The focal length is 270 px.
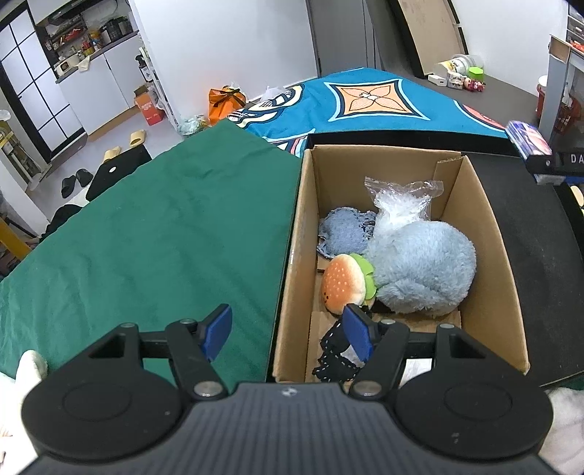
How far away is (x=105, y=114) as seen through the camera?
1832 mm

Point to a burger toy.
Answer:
(345, 284)

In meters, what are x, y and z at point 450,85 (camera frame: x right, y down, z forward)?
(0.438, -0.424, 0.539)

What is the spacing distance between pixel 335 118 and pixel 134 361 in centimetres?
47.7

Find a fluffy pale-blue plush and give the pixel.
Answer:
(419,269)

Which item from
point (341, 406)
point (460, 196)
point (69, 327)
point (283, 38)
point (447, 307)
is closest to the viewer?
point (341, 406)

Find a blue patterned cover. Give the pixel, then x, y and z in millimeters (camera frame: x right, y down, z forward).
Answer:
(368,98), at (161, -289, 472)

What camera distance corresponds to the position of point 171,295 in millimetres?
292

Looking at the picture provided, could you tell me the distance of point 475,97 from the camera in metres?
0.503

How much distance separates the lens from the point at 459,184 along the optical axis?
0.212 m

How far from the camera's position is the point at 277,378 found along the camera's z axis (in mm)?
129

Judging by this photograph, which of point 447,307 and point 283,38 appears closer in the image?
point 447,307

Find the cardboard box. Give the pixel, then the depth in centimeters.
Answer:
[292, 256], 16.7 centimeters

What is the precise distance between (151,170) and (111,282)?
0.242m

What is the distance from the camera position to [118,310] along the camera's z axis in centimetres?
29.4

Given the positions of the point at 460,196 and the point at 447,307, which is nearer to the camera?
the point at 447,307

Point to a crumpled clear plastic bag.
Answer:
(399,208)

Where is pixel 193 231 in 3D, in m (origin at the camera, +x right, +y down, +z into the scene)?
(-0.125, -0.016, 0.346)

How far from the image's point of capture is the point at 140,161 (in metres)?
0.973

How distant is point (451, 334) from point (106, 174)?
1.255 metres

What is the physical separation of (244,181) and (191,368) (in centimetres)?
34.5

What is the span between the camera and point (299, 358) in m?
0.176

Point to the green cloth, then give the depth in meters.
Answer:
[164,234], 0.355 meters
